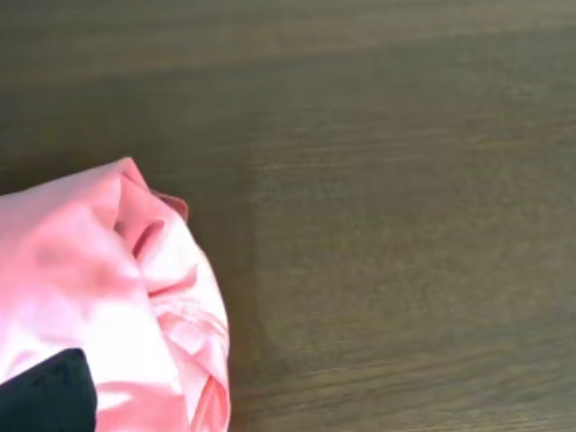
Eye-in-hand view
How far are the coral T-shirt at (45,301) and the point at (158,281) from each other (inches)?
2.5
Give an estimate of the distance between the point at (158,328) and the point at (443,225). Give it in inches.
7.5
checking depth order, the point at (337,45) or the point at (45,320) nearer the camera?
point at (45,320)
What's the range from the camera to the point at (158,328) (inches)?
11.3
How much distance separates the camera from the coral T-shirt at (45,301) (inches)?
10.5
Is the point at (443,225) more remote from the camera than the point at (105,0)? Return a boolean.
False
